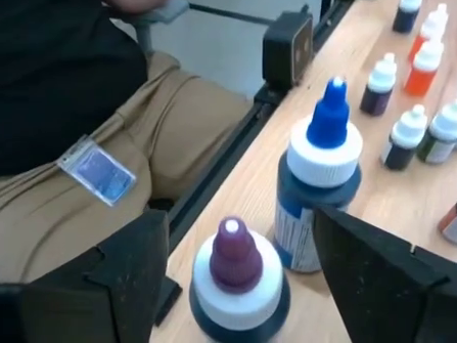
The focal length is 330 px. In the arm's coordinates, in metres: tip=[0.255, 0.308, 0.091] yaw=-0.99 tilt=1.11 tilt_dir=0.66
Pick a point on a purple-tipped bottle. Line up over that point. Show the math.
Purple-tipped bottle: at (233, 282)
Going straight down, the gripper lands at: (256, 313)
Error right in the picture: about -0.004 m
Error up in the picture: about -0.024 m (measured parallel to the ground, though from here the point appears above the landing spot)
Picture right, in the arm's axes = (cos(yaw), sin(yaw)) = (cos(-0.99), sin(-0.99)) = (0.549, -0.836)
Picture up, in the arm's axes = (-sin(yaw), cos(yaw)) = (0.836, 0.549)
Move = error right * picture right + error up * picture up = -0.004 * (0.549, -0.836) + (-0.024) * (0.836, 0.549) = (-0.022, -0.010) m
New position = tip + move = (0.255, 0.308) + (-0.022, -0.010) = (0.233, 0.298) m
Distance to move = sqrt((-0.022)^2 + (-0.010)^2) = 0.024 m
Already lined up (within 0.02 m)? 0.024 >= 0.02, so no
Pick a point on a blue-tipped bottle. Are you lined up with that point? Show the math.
Blue-tipped bottle: at (318, 179)
Going straight down, the gripper lands at: (256, 313)
Error right in the picture: about 0.030 m
Error up in the picture: about 0.020 m
Picture right, in the arm's axes = (cos(yaw), sin(yaw)) = (cos(-0.99), sin(-0.99)) = (0.549, -0.836)
Picture up, in the arm's axes = (-sin(yaw), cos(yaw)) = (0.836, 0.549)
Move = error right * picture right + error up * picture up = 0.030 * (0.549, -0.836) + 0.020 * (0.836, 0.549) = (0.033, -0.014) m
New position = tip + move = (0.255, 0.308) + (0.033, -0.014) = (0.288, 0.294) m
Distance to move = sqrt(0.033^2 + (-0.014)^2) = 0.036 m
Lined up (within 0.02 m)? 0.036 >= 0.02, so no
